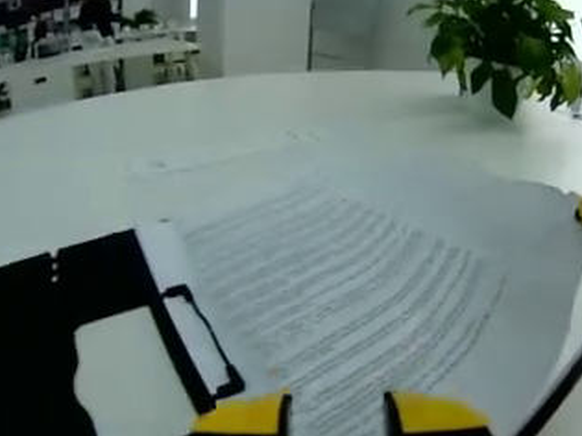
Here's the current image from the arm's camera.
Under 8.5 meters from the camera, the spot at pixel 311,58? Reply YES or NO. YES.
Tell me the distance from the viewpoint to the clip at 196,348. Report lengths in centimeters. 21.3
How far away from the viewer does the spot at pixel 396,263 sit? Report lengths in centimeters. 28.0
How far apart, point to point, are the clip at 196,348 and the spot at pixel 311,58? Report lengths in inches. 156.0
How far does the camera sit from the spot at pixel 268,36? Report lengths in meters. 2.720
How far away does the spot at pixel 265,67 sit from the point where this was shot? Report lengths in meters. 2.832
